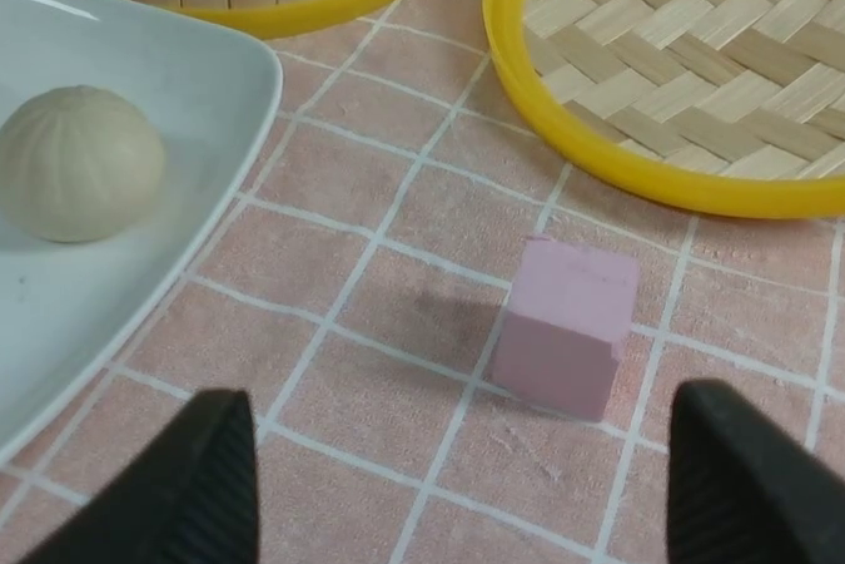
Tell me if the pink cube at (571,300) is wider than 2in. no
